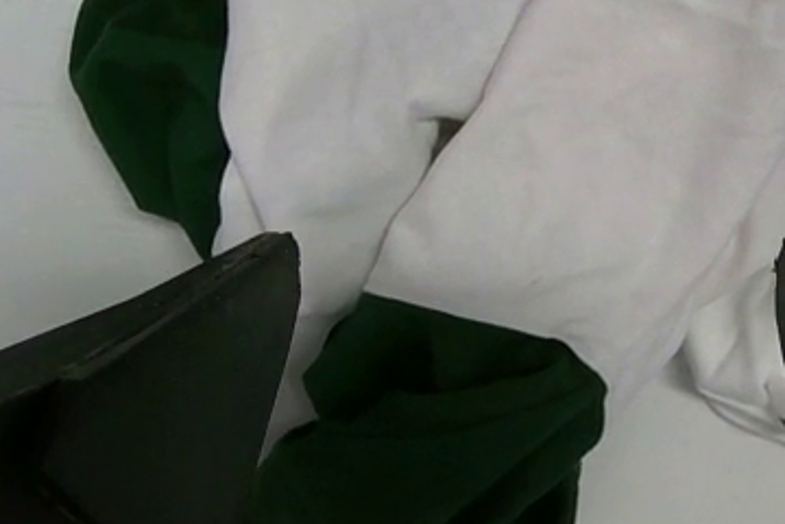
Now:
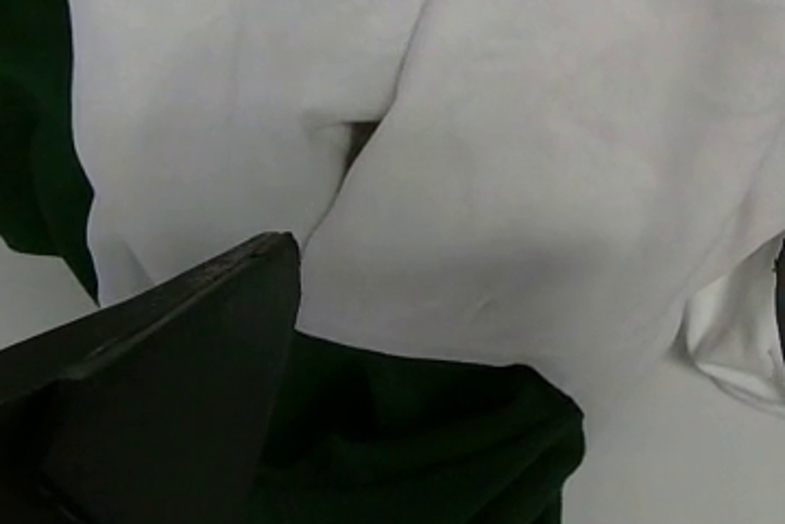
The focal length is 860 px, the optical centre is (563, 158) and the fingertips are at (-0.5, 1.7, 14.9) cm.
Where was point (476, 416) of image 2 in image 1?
[517, 379]
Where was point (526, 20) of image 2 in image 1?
[591, 48]
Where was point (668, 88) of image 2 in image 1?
[695, 111]
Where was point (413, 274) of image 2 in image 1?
[478, 249]
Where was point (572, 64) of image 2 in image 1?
[623, 86]
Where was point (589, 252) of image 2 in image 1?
[622, 245]
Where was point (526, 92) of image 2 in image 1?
[585, 106]
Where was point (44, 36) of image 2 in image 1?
[197, 37]
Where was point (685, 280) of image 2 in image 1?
[697, 281]
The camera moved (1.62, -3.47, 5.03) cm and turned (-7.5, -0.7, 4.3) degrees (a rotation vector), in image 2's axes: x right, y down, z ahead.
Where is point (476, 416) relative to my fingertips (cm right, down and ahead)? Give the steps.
Same point in image 1: (517, 379)
Lens distortion: small
Without the rotation = (517, 379) rotated by (7.5, 0.7, -4.3) degrees = (541, 265)
Parallax in y = 265 − 416 = -151 px
Pixels from centre = 265 − 158 = 107 px
Depth = (focal length × move down − pixels from centre × move ahead) ÷ parallax = (860 × (-3.47) − 107 × 5.03) ÷ (-151) = (-2984.2 − 538.21) ÷ (-151) = -3522.41 ÷ (-151) = 23.3 cm
Right of the camera = (x − centre x) × depth ÷ focal length = (476 − 563) × 23.3 ÷ 860 = -2.4 cm
Down from the camera = (y − centre y) × depth ÷ focal length = (416 − 158) × 23.3 ÷ 860 = 7.0 cm
From the fingertips = (right, down, depth) − fingertips = (-2.4, 7.0, 23.3) − (-0.5, 1.7, 14.9) = (-1.9, 5.3, 8.4) cm
Between the fingers? no
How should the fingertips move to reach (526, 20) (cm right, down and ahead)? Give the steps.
Same point in image 1: (591, 48)
Lens distortion: small
Without the rotation = (591, 48) rotated by (7.5, 0.7, -4.3) degrees = (590, -71)
Parallax in y = -71 − 20 = -91 px
Pixels from centre = -71 − 158 = -229 px
Depth = (focal length × move down − pixels from centre × move ahead) ÷ parallax = (860 × (-3.47) − (-229) × 5.03) ÷ (-91) = (-2984.2 − (-1151.87)) ÷ (-91) = -1832.33 ÷ (-91) = 20.1 cm
Right of the camera = (x − centre x) × depth ÷ focal length = (526 − 563) × 20.1 ÷ 860 = -0.9 cm
Down from the camera = (y − centre y) × depth ÷ focal length = (20 − 158) × 20.1 ÷ 860 = -3.2 cm
From the fingertips = (right, down, depth) − fingertips = (-0.9, -3.2, 20.1) − (-0.5, 1.7, 14.9) = (-0.4, -4.9, 5.2) cm
Between the fingers? no
